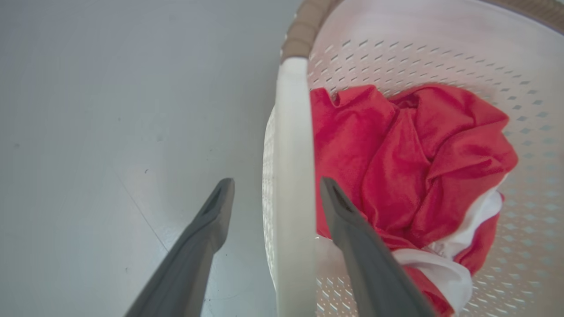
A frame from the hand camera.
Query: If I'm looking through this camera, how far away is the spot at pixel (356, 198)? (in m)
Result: 0.175 meters.
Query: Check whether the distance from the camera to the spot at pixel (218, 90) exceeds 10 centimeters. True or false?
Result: True.
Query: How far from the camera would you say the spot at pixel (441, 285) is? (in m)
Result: 0.134 meters.
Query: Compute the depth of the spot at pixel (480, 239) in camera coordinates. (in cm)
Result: 15.7 centimeters.
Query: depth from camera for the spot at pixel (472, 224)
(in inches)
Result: 5.6 inches.
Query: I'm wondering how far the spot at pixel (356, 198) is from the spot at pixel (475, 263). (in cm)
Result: 10.2 centimeters.
